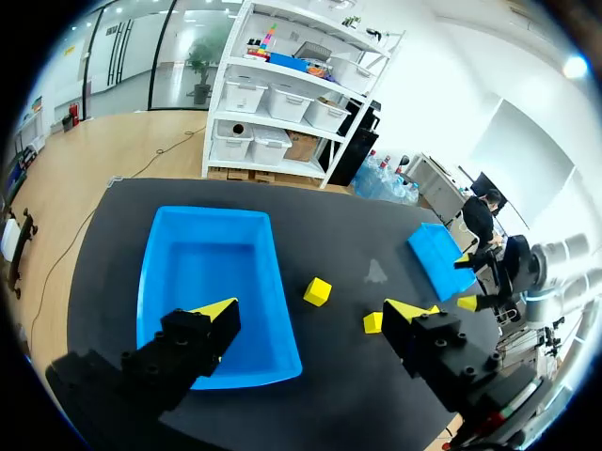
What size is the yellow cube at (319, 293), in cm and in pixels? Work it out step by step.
Real size: about 3.5 cm
Endpoints: (307, 287), (328, 297)
Apparent size = sqrt((328 - 307)^2 + (297 - 287)^2) = 23 px
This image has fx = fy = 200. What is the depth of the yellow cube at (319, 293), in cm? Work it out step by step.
Distance = focal length * real size / apparent size = 200 * 3.5 / 23 = 30.4 cm
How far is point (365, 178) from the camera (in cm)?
194.0
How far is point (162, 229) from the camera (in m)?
0.223
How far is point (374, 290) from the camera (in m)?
0.371
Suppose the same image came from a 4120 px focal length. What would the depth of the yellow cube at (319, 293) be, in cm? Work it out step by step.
Distance = focal length * real size / apparent size = 4120 * 3.5 / 23 = 627.0 cm
